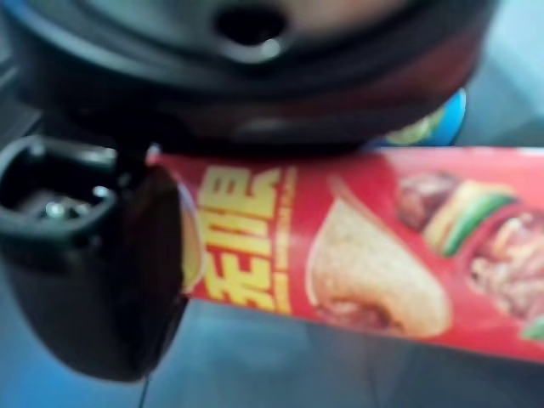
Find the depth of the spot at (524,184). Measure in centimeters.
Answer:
Roughly 6.4 cm.
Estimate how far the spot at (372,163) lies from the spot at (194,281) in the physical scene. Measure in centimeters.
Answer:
Roughly 6.6 cm.
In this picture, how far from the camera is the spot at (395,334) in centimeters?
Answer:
That's 7.6 cm.
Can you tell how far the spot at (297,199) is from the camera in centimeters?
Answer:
Estimated at 7.2 cm.
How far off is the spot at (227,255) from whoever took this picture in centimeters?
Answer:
Approximately 7.8 cm.
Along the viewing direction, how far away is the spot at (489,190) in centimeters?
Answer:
The spot at (489,190) sits about 6.3 cm away.
